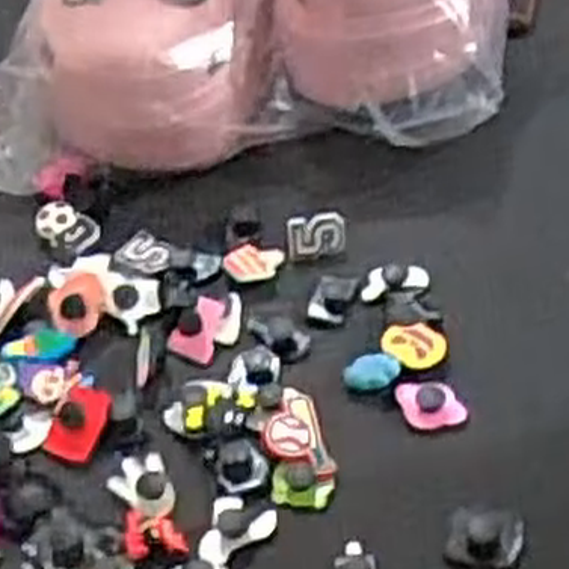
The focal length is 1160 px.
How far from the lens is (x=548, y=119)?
0.59 metres

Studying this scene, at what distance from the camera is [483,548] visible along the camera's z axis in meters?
0.41

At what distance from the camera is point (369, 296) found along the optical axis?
1.648 feet

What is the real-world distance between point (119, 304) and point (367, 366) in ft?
0.37

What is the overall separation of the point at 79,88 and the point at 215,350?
14.5 cm

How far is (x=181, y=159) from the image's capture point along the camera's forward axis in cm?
55.4

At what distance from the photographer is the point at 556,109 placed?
23.58 inches

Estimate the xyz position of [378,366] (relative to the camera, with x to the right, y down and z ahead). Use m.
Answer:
(0.038, 0.032, 0.465)

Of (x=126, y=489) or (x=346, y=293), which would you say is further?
(x=346, y=293)

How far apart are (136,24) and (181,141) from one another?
0.06 meters

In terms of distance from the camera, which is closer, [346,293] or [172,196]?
[346,293]

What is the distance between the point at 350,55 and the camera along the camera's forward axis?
54.9 cm

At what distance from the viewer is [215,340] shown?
0.49 metres

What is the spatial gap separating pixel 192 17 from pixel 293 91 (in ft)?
0.21

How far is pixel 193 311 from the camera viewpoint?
19.41 inches

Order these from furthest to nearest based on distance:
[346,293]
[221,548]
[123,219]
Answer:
[123,219], [346,293], [221,548]

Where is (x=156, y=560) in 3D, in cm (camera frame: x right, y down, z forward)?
(-4.6, 9.8, 41.9)

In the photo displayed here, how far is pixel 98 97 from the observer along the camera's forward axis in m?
0.53

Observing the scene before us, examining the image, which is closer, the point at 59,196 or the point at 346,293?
the point at 346,293

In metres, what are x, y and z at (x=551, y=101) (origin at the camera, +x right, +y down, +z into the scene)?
(0.140, -0.095, 0.599)

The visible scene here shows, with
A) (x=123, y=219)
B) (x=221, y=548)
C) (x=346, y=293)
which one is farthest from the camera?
(x=123, y=219)

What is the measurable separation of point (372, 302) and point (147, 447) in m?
0.12

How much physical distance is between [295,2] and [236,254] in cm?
12.7
